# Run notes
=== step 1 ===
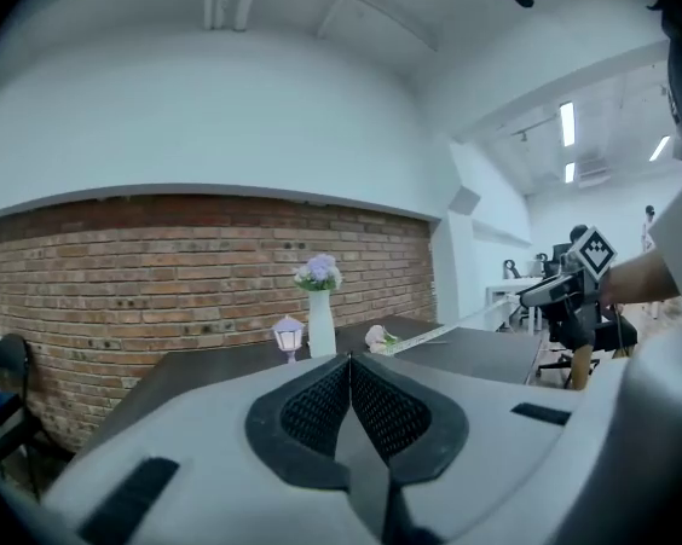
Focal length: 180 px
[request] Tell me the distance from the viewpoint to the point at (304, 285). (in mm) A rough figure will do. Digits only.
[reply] 586
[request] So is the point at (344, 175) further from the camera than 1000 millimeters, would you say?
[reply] Nope.
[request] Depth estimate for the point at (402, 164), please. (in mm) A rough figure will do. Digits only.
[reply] 1089
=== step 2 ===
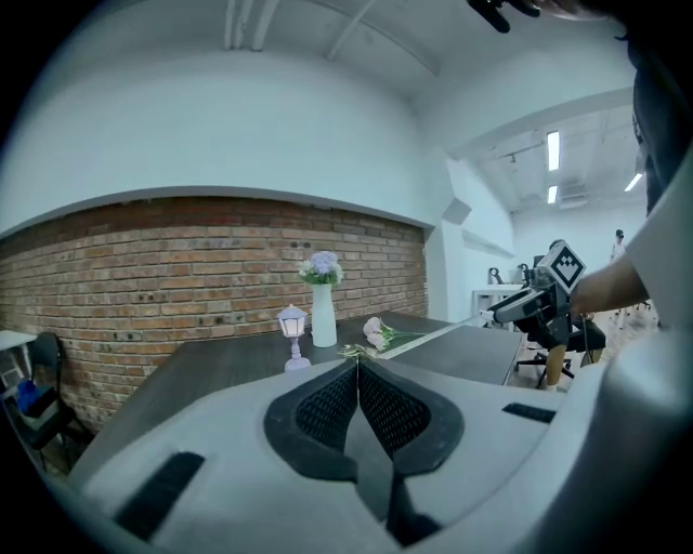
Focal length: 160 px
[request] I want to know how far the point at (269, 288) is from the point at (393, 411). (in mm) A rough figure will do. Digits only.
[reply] 802
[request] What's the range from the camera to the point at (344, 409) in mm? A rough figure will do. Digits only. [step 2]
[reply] 86
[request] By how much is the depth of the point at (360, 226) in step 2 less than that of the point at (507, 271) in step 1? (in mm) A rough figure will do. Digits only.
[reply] 1310
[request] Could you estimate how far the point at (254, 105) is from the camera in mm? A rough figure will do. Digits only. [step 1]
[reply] 650
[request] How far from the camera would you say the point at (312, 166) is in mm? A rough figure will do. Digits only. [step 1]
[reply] 787
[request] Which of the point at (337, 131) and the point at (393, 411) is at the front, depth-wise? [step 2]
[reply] point at (393, 411)
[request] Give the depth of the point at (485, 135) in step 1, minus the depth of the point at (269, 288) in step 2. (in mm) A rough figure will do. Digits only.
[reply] 1216
